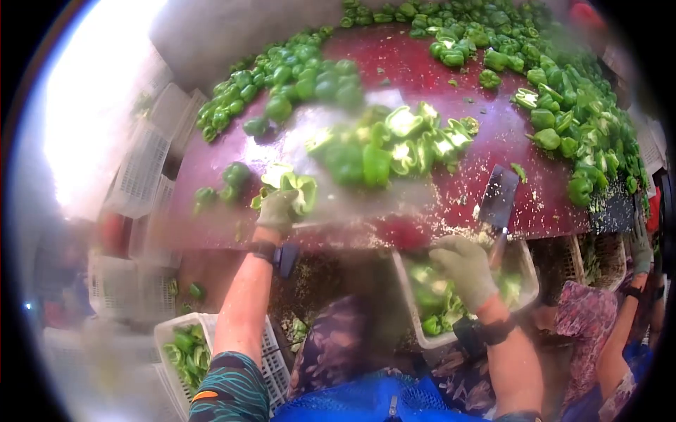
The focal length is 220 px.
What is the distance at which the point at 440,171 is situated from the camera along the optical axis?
0.494 meters

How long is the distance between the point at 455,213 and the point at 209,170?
86.2cm

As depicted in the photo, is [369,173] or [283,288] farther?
[283,288]

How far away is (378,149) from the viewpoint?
0.474 m

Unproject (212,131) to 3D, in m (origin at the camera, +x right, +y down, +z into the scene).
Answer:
(-0.559, -0.399, 0.730)

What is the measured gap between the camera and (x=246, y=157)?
0.674m

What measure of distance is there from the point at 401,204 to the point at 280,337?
66.8 cm

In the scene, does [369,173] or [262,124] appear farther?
[262,124]

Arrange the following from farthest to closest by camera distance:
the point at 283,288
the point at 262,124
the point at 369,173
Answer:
the point at 283,288, the point at 262,124, the point at 369,173

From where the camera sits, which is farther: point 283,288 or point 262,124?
point 283,288

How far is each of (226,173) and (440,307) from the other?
0.705 m

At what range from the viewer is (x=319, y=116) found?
62.5 centimetres

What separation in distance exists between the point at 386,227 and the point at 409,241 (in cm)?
6.3

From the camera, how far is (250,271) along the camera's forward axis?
34.2cm

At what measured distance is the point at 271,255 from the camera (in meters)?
0.387

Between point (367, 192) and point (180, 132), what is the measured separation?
126.6cm

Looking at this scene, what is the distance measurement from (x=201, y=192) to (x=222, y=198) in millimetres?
136

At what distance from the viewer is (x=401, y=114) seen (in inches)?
19.77

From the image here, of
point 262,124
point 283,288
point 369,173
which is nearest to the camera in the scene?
point 369,173

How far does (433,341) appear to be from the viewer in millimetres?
425

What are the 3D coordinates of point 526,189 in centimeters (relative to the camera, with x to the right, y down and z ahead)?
(47.5, -9.4, 41.5)

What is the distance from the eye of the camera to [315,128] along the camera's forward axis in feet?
2.023

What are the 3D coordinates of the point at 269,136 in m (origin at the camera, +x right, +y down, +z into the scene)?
(-0.261, -0.308, 0.670)
